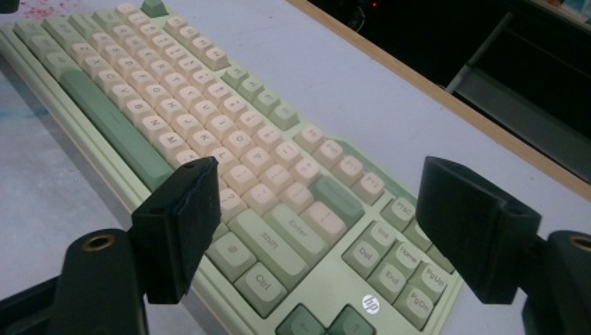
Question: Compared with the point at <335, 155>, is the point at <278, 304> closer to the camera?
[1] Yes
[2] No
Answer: 1

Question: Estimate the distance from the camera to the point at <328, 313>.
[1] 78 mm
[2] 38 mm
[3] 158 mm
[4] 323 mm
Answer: 3

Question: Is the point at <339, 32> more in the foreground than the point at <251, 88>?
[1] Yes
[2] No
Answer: 2

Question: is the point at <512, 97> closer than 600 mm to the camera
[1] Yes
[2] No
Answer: 2

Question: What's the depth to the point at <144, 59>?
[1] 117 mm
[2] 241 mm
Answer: 2

